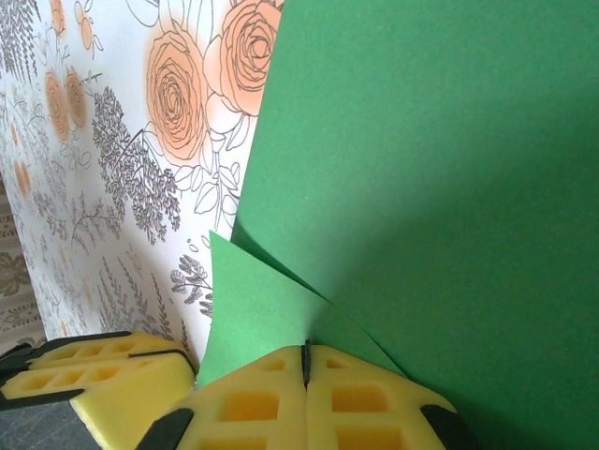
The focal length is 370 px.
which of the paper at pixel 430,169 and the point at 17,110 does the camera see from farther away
point at 17,110

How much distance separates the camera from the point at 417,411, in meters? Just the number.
0.061

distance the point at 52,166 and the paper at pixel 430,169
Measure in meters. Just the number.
0.282

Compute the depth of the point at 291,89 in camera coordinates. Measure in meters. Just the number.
0.077

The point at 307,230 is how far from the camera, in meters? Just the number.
0.083

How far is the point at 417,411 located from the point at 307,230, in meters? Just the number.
0.042

